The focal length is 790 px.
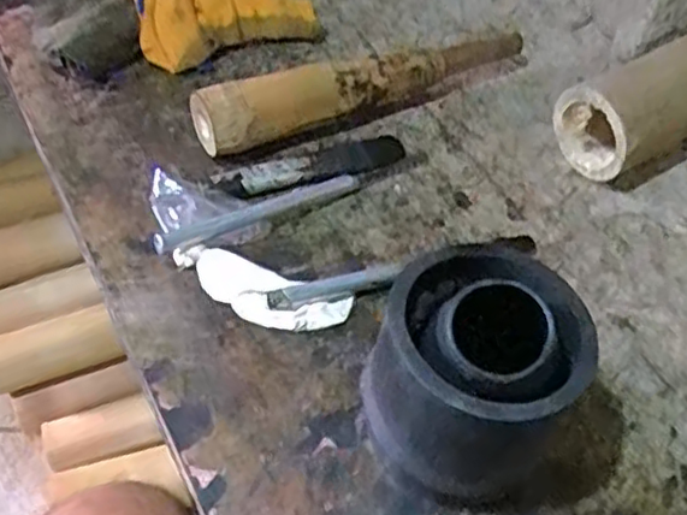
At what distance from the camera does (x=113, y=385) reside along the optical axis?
0.98 meters

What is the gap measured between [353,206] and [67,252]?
587 mm

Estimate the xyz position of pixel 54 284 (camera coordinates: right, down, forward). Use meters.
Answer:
(-0.368, 0.035, 1.007)

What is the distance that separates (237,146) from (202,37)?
0.431 feet

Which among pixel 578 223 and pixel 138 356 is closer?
pixel 138 356

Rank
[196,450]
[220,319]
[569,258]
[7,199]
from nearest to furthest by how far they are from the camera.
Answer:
[196,450], [220,319], [569,258], [7,199]

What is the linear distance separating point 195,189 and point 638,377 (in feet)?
1.04

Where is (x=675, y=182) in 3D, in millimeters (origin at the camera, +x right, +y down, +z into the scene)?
(255, -58, 613)

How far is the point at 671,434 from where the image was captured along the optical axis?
0.48m

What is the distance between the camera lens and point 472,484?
0.44m

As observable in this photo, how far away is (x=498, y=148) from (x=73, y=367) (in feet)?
2.00

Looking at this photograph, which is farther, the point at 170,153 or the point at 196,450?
the point at 170,153

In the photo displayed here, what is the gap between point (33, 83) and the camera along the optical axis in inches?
24.29

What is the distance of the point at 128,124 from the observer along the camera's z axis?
0.60m

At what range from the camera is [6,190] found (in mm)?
1112

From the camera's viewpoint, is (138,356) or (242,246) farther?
(242,246)

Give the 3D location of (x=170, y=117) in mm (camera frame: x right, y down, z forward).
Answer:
(-133, -108, 609)

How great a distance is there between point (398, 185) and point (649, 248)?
0.604 ft

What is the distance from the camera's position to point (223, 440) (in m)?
0.45

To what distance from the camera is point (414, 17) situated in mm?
721

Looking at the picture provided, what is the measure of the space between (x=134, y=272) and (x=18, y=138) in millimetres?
952

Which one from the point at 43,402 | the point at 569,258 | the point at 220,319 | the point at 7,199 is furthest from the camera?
the point at 7,199

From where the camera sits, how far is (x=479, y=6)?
0.75 metres
